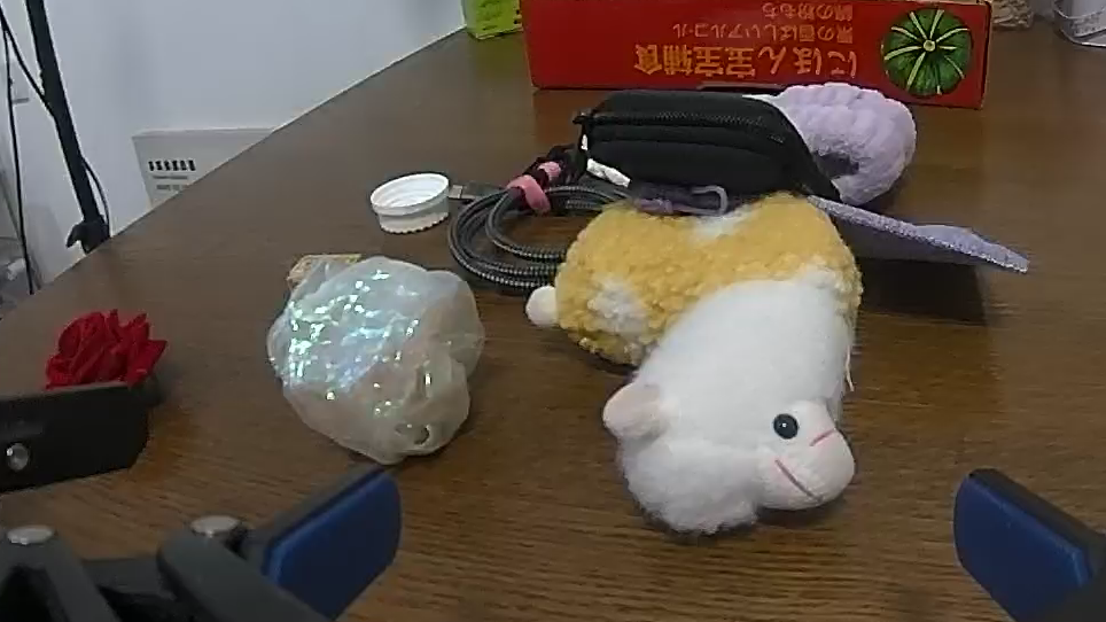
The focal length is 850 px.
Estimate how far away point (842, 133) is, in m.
0.372
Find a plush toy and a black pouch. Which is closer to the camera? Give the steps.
Plush toy: pixel (732, 313), depth ≈ 23.6 cm
Black pouch: pixel (732, 142), depth ≈ 26.1 cm
Depths: 23.6 < 26.1
Answer: plush toy
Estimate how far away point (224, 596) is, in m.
0.070
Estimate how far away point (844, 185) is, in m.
0.378
